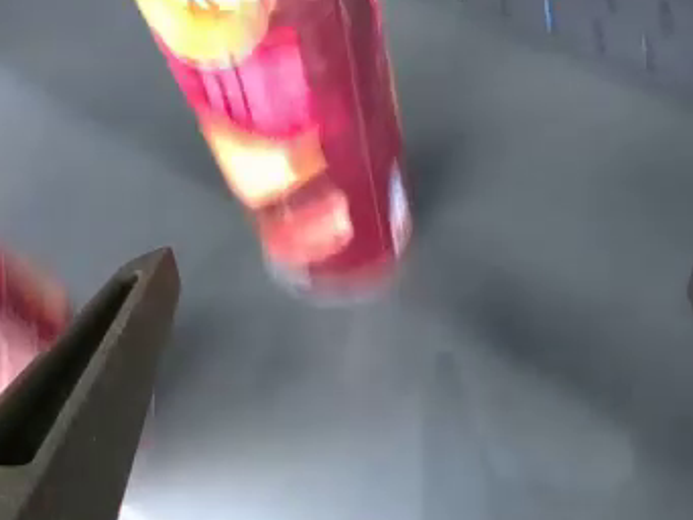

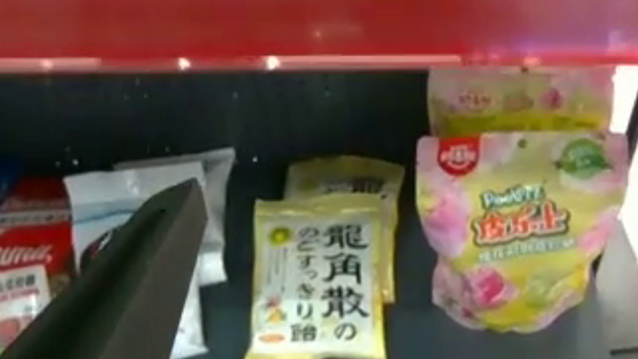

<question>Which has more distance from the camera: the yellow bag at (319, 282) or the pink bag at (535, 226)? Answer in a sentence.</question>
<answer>The yellow bag sits farther back.</answer>
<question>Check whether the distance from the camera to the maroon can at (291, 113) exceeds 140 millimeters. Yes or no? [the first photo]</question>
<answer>Yes.</answer>
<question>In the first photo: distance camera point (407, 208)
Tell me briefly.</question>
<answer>Approximately 270 millimeters.</answer>
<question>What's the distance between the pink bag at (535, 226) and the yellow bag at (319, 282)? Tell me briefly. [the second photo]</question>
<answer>Straight line: 222 millimeters.</answer>
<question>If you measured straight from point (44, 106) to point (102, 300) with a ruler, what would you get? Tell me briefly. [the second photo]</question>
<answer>About 731 millimeters, straight-line.</answer>
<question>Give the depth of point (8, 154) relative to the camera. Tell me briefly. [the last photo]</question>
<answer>Close to 812 millimeters.</answer>
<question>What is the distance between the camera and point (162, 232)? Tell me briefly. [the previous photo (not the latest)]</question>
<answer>About 295 millimeters from the camera.</answer>
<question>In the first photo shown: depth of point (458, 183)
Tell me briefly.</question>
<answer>Approximately 291 millimeters.</answer>
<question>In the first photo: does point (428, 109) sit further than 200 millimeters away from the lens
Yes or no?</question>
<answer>Yes.</answer>
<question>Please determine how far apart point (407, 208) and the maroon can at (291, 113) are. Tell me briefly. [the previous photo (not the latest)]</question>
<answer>101 millimeters</answer>
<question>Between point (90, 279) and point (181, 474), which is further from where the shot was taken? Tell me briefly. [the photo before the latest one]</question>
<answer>point (90, 279)</answer>
